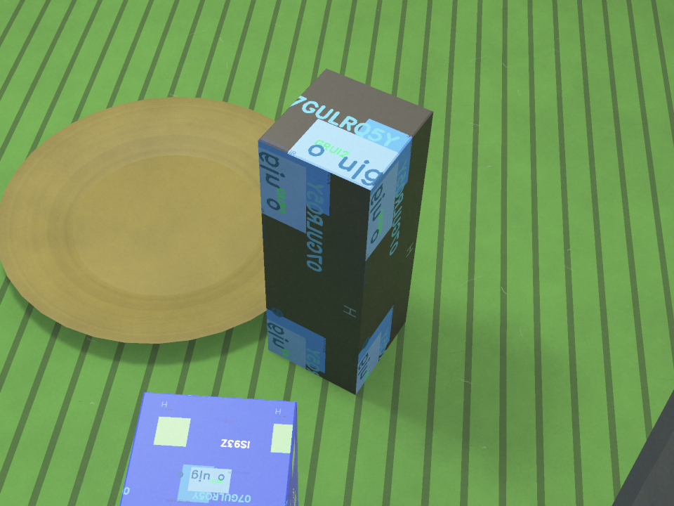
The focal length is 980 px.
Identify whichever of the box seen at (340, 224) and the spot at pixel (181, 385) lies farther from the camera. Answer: the spot at pixel (181, 385)
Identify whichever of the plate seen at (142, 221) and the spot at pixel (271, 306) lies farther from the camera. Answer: the plate seen at (142, 221)
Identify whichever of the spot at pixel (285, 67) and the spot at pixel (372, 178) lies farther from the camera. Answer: the spot at pixel (285, 67)
